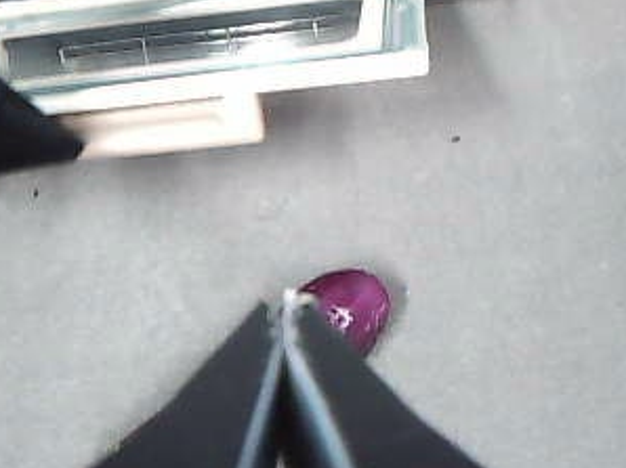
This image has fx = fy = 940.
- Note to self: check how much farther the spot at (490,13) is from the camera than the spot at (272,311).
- It's 45 cm farther away.
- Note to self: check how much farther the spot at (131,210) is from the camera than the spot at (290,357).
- It's 43 cm farther away.
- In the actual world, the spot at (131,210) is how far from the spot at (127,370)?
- Looks like 10 cm.
